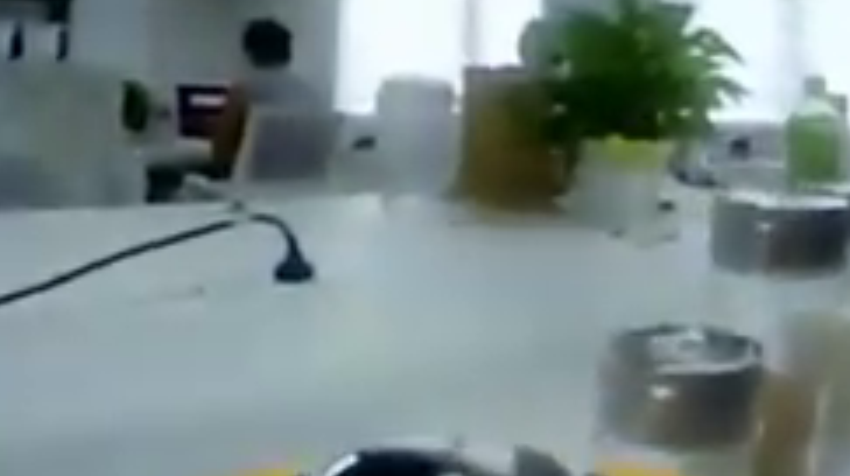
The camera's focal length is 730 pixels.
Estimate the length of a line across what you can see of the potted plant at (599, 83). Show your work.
Physical size ≈ 27.8 cm
Edge pixels: (540, 39), (677, 141)
Apparent size = √((677 − 540)² + (141 − 39)²) = 171 px
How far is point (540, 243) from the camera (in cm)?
89.1
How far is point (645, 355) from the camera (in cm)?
18.2
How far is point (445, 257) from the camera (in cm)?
79.1
